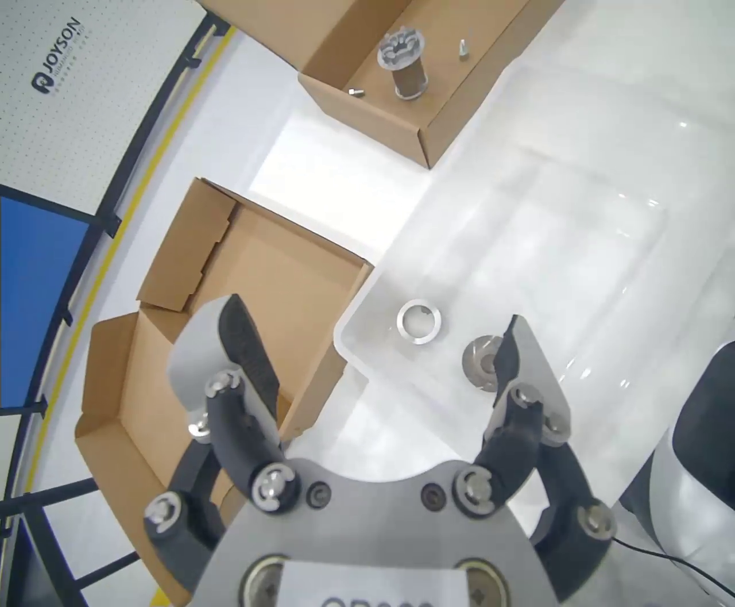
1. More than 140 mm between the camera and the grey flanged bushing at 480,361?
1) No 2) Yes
2)
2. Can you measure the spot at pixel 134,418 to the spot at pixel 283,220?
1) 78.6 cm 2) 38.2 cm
2)
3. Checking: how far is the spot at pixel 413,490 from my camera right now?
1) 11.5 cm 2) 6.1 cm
2)
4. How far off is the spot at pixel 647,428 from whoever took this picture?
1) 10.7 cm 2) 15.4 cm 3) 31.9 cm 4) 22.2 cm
4)
